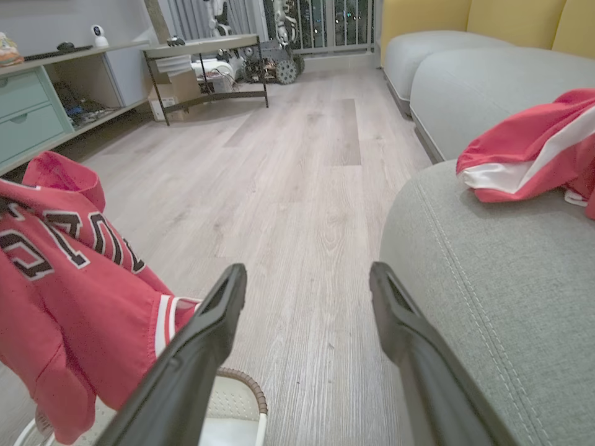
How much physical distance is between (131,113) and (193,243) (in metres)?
2.147

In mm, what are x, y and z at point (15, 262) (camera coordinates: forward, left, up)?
(207, 189, -27)

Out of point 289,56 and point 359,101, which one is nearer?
point 359,101

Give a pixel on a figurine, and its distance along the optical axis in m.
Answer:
(4, 49), 1.501 m

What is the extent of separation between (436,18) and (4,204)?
9.716 feet

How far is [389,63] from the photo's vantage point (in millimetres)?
2213

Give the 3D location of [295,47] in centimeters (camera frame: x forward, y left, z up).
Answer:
(328.1, 2.0, 186.3)

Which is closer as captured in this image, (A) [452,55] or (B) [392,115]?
(A) [452,55]

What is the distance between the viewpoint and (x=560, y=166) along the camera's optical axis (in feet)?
0.959

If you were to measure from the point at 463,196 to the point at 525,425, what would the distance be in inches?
10.48

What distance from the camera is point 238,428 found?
1.537ft

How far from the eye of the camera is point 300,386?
1.897 ft

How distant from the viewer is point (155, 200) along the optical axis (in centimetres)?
127.9

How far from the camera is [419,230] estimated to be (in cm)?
39.3

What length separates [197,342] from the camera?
8.7cm

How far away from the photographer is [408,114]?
178.2cm

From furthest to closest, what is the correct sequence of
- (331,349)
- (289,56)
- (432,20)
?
(289,56) → (432,20) → (331,349)

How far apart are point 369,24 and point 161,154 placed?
291.4 centimetres
